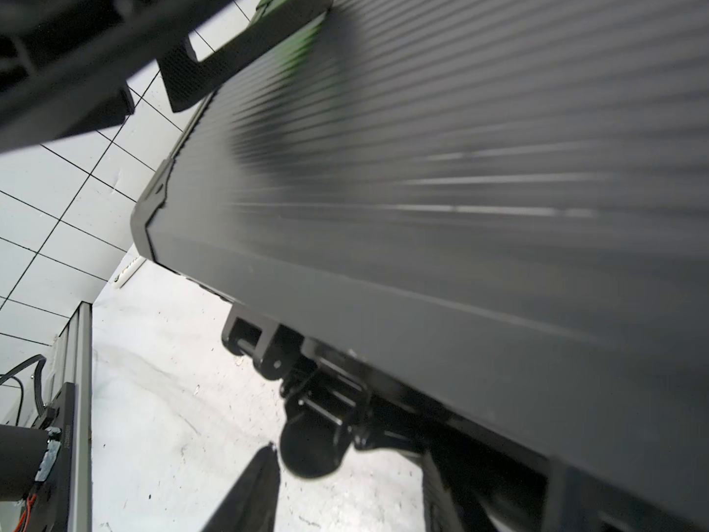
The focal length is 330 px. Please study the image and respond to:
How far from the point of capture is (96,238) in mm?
555

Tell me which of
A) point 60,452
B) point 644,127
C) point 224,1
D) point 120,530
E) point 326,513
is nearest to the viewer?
point 644,127

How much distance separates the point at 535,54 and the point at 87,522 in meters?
0.393

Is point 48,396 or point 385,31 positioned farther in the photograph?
point 48,396

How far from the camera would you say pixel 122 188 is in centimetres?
55.2

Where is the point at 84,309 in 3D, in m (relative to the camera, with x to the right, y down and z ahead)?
(-0.463, 0.070, 0.556)

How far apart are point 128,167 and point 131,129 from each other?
58mm

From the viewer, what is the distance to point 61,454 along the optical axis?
0.324 m

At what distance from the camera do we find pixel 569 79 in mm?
52

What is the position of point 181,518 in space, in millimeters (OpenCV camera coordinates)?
(-107, 146, 198)

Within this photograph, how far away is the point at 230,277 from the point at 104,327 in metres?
0.483

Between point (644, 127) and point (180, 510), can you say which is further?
point (180, 510)

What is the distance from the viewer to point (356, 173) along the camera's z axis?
0.247 ft

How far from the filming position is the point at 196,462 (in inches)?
8.40

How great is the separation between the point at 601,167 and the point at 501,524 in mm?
67

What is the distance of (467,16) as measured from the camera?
0.075m

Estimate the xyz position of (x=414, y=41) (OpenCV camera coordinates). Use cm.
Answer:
(1.5, -5.2, 8.4)

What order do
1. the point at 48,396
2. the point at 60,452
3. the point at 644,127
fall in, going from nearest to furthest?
the point at 644,127 < the point at 60,452 < the point at 48,396

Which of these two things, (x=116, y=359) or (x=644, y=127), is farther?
(x=116, y=359)

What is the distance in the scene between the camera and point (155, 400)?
283mm

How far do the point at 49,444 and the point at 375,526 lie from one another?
1.261 ft

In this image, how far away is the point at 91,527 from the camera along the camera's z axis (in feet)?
0.830

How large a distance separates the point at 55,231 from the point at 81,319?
0.448 ft
